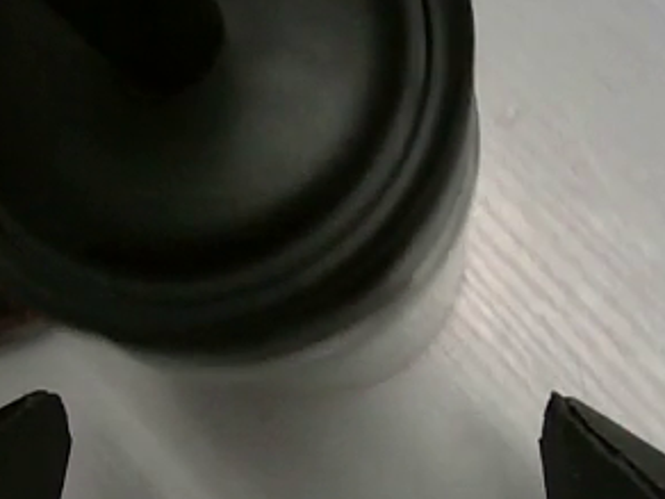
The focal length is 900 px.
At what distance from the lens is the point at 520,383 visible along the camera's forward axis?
187 millimetres

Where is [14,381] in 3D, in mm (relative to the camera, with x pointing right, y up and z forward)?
(-72, -30, 200)

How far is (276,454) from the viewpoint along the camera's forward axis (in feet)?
0.623

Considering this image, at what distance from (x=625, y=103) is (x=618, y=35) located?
16 mm

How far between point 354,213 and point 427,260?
16 mm

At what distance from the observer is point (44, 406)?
14.1 centimetres

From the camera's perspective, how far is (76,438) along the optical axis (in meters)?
0.196

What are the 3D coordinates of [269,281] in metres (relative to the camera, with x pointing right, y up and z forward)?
(-0.006, -0.003, 0.089)

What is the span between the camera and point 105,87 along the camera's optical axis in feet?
0.298

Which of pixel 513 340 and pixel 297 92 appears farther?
pixel 513 340

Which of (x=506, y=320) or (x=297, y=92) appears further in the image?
(x=506, y=320)

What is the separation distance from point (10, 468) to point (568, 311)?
0.382ft

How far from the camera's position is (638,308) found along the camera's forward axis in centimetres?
18.7

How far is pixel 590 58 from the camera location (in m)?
0.198

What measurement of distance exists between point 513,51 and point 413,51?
0.119 m

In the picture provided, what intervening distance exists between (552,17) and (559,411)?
0.097 m

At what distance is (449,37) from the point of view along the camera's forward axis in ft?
0.294

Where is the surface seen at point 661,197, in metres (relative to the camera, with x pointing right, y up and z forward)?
(0.070, 0.011, 0.191)

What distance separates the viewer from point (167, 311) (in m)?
0.090

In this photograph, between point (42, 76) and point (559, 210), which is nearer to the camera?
point (42, 76)

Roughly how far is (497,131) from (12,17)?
0.124 meters
